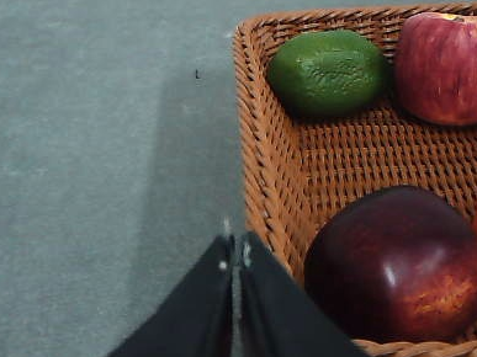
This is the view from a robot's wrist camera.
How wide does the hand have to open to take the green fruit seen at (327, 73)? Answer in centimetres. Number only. 7.3
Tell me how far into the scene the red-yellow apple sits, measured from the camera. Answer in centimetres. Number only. 33.0
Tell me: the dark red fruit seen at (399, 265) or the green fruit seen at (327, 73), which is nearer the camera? dark red fruit
